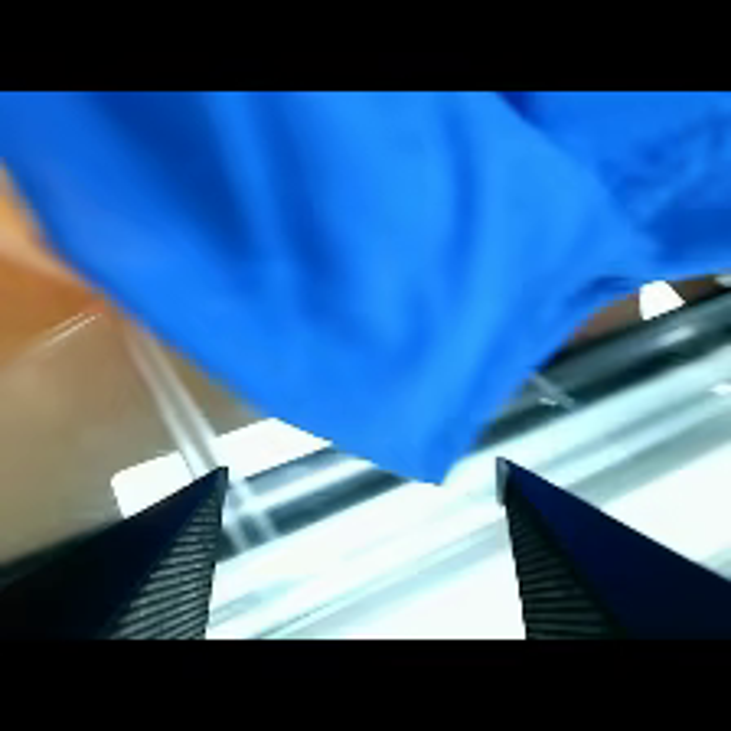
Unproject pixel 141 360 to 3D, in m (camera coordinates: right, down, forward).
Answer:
(-0.060, -0.005, 0.234)

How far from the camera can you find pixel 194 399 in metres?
0.24

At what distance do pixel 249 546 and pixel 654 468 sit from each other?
18.3 cm

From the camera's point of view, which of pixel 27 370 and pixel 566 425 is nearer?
pixel 27 370

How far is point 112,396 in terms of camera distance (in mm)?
234

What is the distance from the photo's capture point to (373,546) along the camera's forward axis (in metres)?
0.29

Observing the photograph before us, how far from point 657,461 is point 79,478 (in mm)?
240

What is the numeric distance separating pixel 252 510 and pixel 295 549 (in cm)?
2.4

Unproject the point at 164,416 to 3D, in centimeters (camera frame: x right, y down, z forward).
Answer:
(-5.5, 1.2, 24.3)

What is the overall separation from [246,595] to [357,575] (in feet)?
0.14

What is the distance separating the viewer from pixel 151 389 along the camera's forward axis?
0.783ft

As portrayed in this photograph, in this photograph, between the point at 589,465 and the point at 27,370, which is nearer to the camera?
the point at 27,370

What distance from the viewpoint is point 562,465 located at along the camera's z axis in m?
0.32

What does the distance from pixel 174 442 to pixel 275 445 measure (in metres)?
0.04

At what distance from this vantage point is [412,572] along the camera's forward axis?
301 mm

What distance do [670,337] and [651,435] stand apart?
0.142 ft

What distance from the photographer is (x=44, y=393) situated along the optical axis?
225 millimetres

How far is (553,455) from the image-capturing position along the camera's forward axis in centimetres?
31.5

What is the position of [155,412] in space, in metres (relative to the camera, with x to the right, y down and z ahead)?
(-0.058, 0.011, 0.242)

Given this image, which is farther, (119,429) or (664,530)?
(664,530)

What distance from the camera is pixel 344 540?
0.938 ft
